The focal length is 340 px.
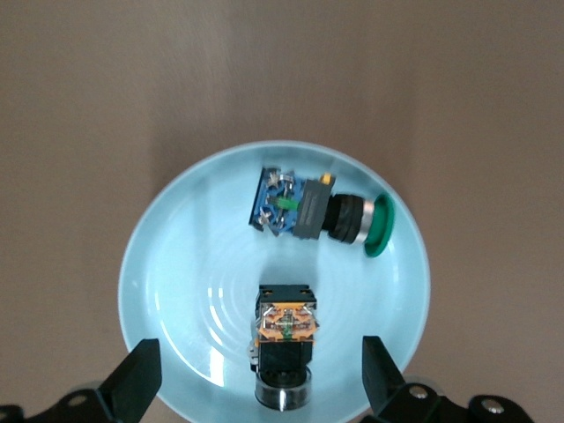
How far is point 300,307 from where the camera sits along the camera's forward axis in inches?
7.72

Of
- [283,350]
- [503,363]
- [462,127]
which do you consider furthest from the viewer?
[503,363]

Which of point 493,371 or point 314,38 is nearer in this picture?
point 314,38

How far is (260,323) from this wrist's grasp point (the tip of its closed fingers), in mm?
29

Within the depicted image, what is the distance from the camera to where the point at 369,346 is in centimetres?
13.8

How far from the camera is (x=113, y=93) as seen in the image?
19.6cm

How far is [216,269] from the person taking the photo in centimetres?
21.2

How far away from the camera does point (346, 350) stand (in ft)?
0.748

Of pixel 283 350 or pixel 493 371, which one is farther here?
pixel 493 371

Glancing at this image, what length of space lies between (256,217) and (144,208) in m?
0.072

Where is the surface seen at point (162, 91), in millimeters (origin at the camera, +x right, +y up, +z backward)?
(-71, 73, -199)

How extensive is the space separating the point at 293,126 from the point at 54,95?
0.138 meters

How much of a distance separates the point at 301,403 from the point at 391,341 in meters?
0.070

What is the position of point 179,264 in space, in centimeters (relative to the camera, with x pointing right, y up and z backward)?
(-6.5, -3.0, -20.9)

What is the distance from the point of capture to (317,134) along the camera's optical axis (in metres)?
0.211

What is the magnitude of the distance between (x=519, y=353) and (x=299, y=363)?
16.7 cm

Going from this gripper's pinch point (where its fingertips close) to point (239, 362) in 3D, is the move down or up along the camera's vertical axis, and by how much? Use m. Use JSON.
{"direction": "down", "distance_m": 0.034}

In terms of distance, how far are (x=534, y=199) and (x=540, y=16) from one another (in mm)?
116

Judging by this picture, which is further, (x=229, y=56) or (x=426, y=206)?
(x=426, y=206)

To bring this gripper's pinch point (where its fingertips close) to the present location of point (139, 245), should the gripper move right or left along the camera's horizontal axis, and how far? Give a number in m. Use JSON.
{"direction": "left", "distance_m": 0.072}

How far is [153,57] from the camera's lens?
0.642 ft

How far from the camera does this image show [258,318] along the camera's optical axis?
19.7 cm

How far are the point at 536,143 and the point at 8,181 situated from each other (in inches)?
13.00

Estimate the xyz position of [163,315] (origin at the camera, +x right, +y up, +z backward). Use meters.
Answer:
(-0.076, -0.063, -0.212)

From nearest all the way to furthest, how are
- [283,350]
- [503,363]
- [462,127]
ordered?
1. [283,350]
2. [462,127]
3. [503,363]

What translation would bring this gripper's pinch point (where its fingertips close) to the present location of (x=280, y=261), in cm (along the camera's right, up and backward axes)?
(0.8, 3.3, -5.1)

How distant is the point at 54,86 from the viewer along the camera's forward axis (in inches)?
7.57
